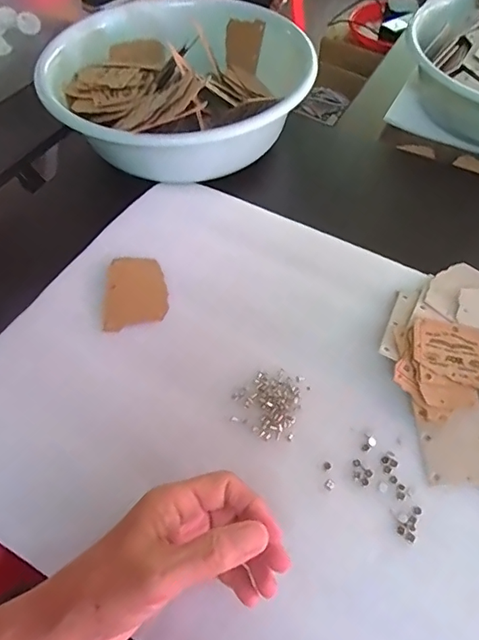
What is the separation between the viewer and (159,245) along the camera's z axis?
50.0 cm

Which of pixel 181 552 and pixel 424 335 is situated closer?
pixel 181 552

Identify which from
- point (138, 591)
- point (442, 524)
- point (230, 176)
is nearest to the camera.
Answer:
point (138, 591)

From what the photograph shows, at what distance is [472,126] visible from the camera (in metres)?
0.62

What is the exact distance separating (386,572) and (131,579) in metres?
0.17

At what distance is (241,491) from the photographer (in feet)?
1.03

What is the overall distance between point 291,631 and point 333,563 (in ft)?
0.16

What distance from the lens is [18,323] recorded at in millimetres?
452

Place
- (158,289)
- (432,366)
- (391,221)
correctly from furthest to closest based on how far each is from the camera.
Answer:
(391,221)
(158,289)
(432,366)

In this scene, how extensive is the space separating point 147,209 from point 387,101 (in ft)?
1.44

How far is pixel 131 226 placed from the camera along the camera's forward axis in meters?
0.51

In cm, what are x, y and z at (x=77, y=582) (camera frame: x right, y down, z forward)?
(-8.5, 13.9, 27.7)

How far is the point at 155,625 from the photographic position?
33.4 cm

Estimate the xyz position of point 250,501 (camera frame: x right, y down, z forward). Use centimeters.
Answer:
(0.7, 11.1, 31.0)

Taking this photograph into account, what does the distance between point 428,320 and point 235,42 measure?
0.46m

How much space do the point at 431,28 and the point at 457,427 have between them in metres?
0.59

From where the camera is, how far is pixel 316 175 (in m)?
0.65

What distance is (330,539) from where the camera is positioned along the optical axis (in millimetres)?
350

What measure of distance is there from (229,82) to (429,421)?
45.1 cm

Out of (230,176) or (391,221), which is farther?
(391,221)

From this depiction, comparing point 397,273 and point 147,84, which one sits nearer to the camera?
point 397,273

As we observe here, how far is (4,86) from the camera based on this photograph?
0.71 m

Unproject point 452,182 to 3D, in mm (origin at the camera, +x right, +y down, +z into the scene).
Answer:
(292, -188, 654)
